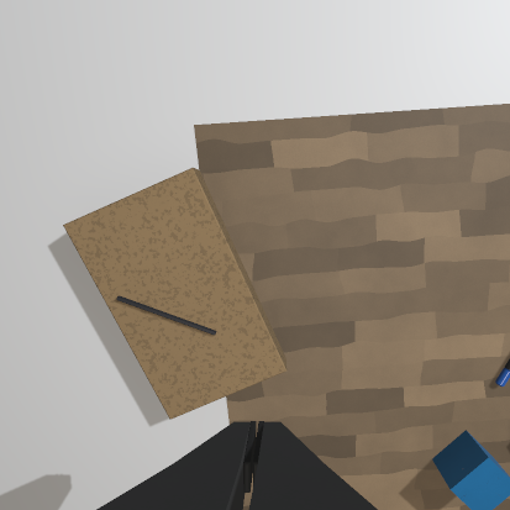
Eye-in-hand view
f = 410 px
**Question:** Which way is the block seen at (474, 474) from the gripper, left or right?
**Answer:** right

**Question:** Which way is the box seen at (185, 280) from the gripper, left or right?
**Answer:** left

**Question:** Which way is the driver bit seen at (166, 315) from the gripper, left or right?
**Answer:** left

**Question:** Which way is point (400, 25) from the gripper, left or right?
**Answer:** right

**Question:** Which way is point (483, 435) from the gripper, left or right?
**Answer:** right

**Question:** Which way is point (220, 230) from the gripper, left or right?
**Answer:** left

